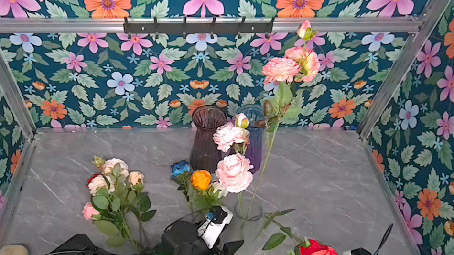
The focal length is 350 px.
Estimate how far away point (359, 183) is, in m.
1.087
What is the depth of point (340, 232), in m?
0.992
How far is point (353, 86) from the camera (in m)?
1.128
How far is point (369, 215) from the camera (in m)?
1.013
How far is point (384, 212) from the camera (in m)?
1.020
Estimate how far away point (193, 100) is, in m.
1.160
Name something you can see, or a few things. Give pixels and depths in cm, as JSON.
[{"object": "black hook rail", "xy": [156, 27], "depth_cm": 93.6}]
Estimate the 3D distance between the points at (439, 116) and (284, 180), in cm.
43.4
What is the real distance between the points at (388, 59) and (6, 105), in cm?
119.4
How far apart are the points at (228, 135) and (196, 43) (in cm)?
40.3
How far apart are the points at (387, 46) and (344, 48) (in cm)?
11.9
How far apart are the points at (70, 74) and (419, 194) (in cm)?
108.6
